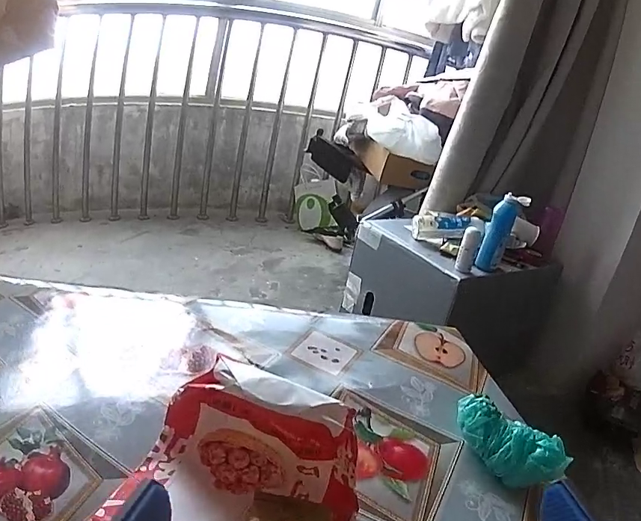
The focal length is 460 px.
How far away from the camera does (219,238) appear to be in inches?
80.42

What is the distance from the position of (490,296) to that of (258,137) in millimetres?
1494

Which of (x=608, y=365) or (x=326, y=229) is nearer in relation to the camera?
(x=608, y=365)

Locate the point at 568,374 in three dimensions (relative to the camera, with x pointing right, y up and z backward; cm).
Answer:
(80.9, -33.9, -132.1)

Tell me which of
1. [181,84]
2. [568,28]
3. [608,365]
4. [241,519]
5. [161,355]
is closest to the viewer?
[241,519]

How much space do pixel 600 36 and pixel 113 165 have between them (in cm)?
204.5

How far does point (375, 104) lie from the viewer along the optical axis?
1.624 m

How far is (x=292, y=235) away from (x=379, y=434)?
72.77 inches

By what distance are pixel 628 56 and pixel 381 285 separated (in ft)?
3.618

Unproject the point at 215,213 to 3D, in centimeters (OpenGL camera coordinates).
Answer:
(-52.7, 24.9, -229.6)

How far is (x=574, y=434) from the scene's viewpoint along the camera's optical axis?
114.4 cm

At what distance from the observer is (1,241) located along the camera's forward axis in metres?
1.752

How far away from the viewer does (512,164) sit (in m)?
1.402

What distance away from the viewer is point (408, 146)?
1.542m

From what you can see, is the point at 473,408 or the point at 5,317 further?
the point at 5,317

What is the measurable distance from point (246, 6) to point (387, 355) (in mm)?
1969

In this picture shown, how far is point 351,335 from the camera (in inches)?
21.13

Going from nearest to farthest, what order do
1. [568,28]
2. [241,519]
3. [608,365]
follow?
[241,519] → [568,28] → [608,365]

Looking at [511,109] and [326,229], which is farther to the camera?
[326,229]

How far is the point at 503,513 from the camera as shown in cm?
32.1

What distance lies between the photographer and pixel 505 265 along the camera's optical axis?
3.713ft

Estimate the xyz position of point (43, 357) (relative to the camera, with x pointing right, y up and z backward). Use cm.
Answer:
(-28.5, -8.3, -40.8)

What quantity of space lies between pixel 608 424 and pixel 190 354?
1.246m
